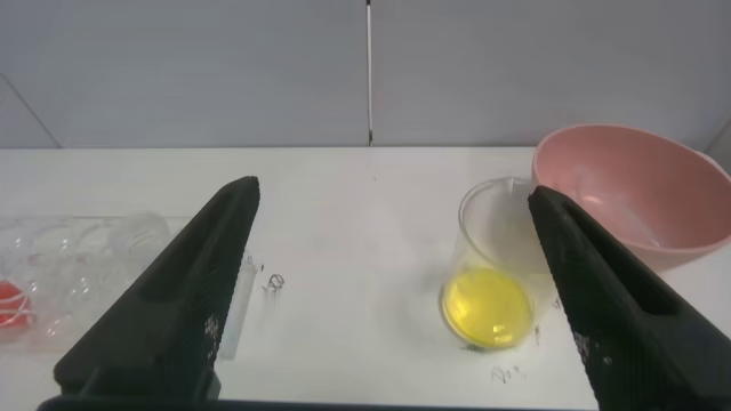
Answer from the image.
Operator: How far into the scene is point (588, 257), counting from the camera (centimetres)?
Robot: around 8.9 cm
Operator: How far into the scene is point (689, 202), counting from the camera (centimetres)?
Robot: around 31.6 cm
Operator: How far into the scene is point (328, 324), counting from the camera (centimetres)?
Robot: around 29.9 cm
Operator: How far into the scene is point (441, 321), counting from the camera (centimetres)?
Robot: around 29.7 cm
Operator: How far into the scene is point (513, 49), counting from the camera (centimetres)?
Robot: around 35.7 cm
